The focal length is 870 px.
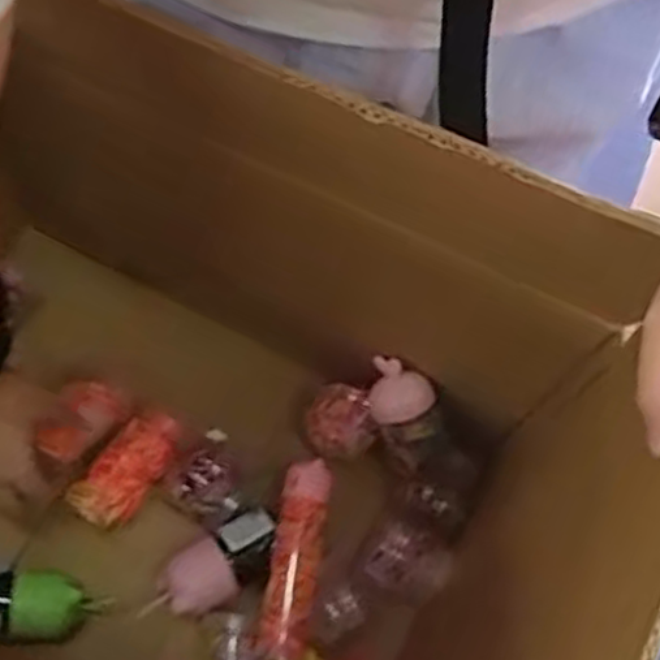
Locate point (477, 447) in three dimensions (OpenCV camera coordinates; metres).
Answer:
(0.123, 0.100, 0.761)

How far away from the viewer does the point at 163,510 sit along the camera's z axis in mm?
782

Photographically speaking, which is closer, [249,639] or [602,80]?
[602,80]

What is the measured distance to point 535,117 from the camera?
0.594 meters

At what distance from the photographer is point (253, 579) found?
0.713 metres

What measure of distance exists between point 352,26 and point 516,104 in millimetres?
143

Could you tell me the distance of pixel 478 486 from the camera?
0.754m

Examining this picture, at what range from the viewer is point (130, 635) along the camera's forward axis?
0.710 meters

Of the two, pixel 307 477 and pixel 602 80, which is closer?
pixel 602 80

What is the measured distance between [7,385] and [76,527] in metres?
0.198

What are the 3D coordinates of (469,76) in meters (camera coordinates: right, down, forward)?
(0.073, -0.136, 0.471)

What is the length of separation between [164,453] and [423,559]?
0.780 ft

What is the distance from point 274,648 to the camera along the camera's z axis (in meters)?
0.661

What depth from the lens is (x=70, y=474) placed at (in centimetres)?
73.3

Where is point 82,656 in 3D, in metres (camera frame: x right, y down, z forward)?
(-0.200, 0.262, 0.692)

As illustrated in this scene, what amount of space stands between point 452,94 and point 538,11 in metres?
0.079

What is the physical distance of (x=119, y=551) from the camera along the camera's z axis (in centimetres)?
76.8

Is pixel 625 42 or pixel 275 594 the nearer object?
pixel 625 42

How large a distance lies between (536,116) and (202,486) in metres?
0.391

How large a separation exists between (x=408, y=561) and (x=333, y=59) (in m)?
0.418

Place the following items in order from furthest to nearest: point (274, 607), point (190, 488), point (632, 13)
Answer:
point (190, 488) → point (274, 607) → point (632, 13)

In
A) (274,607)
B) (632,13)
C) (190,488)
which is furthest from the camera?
(190,488)

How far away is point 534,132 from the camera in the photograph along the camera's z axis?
59.9cm
